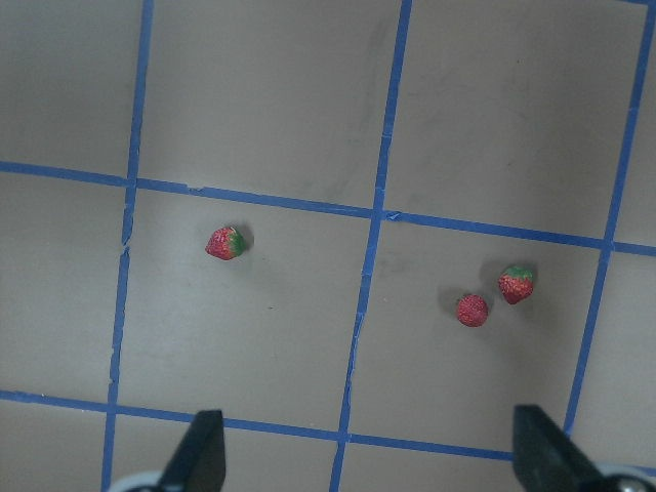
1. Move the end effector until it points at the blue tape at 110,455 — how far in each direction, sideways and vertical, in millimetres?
246 mm left; 195 mm down
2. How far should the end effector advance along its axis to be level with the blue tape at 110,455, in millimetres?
316 mm
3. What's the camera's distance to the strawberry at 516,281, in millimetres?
457 mm
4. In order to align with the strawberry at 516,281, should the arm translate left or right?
right
